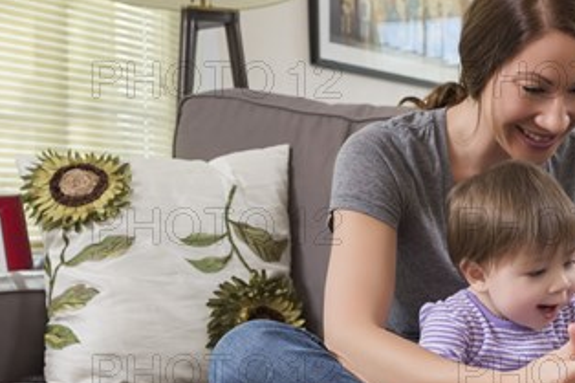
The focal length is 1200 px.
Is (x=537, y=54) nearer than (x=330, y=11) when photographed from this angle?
Yes

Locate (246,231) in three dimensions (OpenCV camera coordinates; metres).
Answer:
(-0.07, 0.07, 2.04)

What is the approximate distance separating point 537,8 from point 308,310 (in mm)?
724

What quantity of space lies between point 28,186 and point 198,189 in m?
0.29

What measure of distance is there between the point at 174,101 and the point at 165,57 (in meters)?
0.13

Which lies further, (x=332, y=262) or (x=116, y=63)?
(x=116, y=63)

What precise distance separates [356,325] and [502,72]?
0.39m

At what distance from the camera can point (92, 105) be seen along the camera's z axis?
126 inches

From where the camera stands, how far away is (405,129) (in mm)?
1734

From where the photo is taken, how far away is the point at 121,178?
2017mm

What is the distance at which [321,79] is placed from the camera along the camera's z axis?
13.2 feet

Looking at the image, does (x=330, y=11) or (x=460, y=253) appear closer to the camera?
(x=460, y=253)

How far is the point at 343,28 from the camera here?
413 cm

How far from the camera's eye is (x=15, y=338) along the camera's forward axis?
6.49 ft

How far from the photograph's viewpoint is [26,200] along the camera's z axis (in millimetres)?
2017

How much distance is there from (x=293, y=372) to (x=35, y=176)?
0.81m

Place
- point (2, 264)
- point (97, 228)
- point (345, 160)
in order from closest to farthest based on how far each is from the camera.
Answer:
1. point (345, 160)
2. point (97, 228)
3. point (2, 264)

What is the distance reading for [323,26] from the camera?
13.2ft

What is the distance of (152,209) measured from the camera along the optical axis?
2000mm

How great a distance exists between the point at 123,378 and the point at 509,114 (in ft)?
2.42

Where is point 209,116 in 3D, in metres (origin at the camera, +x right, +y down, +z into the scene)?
(-0.15, -0.14, 2.29)

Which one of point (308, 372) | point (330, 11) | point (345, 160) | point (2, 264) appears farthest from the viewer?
point (330, 11)

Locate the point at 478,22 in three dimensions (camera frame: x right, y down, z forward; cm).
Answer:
(26, -23, 164)
